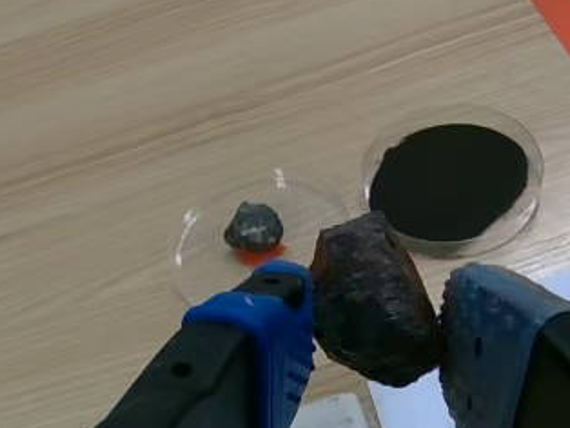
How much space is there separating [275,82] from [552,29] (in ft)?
0.53

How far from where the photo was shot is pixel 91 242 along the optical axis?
1.281 ft

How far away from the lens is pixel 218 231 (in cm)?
37.2

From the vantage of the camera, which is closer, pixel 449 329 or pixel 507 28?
pixel 449 329

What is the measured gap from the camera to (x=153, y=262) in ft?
1.22

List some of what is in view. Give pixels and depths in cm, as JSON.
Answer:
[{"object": "small grey-dark stone", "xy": [256, 227], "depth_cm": 34.6}]

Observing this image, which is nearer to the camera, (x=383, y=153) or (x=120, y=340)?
(x=120, y=340)

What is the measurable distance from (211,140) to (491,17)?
0.18 metres

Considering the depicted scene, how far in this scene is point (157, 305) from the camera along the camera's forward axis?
35.2cm

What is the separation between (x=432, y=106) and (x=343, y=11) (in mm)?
107

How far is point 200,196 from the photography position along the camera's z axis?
0.39 meters

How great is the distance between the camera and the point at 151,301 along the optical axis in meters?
0.35

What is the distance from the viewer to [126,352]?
0.34 m

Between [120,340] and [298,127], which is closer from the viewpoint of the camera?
[120,340]

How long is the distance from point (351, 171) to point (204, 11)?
0.19 meters

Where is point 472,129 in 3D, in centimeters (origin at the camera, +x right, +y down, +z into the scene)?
(9.7, -4.3, 37.1)

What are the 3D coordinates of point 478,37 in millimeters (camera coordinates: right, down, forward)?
(111, -101, 420)

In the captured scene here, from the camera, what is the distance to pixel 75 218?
1.328ft
